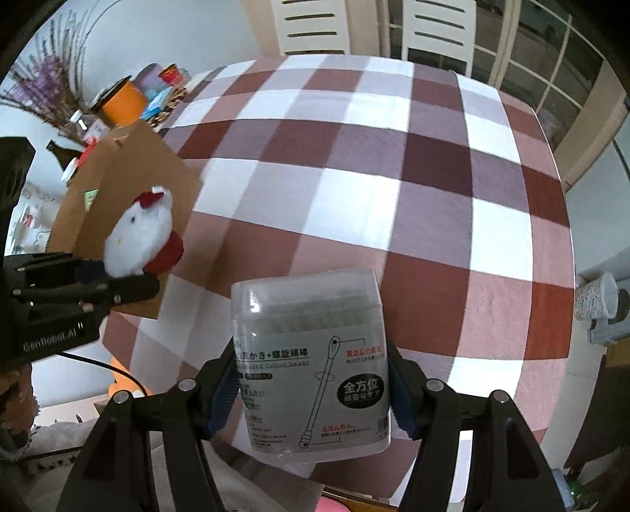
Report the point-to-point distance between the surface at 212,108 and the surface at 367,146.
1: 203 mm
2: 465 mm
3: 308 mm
3
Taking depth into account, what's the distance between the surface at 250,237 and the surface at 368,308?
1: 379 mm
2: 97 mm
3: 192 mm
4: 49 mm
3
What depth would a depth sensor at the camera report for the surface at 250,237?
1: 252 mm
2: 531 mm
1
